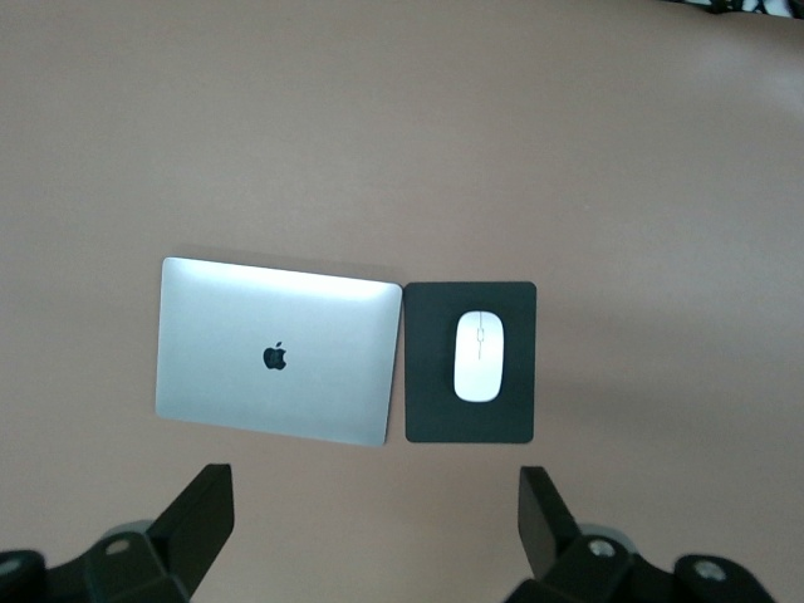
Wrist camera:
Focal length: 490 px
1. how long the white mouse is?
It measures roughly 11.4cm.
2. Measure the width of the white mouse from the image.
Probably around 5.8cm.
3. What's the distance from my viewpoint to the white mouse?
I'd estimate 59.3cm.
